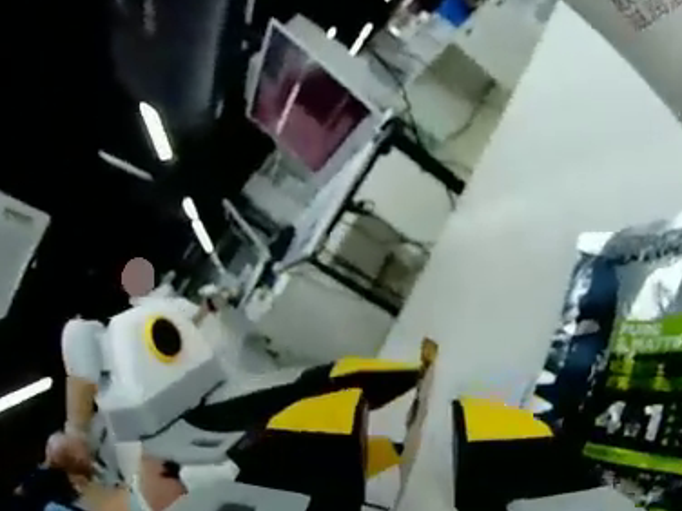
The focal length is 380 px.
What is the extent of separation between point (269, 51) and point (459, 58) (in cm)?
303.6

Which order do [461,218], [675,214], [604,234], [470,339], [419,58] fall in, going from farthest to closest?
[419,58]
[461,218]
[470,339]
[604,234]
[675,214]

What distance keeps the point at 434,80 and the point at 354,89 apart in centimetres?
294.5

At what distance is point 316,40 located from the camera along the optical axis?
12.231 feet

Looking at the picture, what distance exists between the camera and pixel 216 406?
0.663ft

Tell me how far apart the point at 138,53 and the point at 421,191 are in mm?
1501

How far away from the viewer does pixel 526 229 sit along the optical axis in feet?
0.974

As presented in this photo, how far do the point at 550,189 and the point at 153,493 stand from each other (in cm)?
38.5

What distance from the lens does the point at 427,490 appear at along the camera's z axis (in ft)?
0.725

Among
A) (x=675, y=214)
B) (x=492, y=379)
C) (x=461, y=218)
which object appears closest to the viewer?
(x=675, y=214)

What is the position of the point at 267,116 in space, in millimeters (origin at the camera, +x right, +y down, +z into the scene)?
(-170, -299, 799)

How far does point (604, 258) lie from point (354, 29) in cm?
486.6

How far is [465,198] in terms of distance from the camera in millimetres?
471

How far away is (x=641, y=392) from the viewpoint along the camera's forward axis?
124mm

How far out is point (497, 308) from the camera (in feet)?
0.901

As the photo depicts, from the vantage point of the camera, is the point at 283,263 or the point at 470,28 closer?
the point at 283,263

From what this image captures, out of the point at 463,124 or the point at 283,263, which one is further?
the point at 463,124

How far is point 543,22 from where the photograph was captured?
1.505 meters

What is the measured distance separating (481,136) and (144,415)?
10.345 ft

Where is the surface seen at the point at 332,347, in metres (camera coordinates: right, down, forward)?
(-0.049, 0.455, 1.878)

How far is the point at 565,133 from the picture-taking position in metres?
0.319

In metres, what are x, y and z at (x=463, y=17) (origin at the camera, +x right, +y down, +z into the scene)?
(0.870, -1.810, 2.394)

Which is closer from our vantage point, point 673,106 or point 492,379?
point 673,106
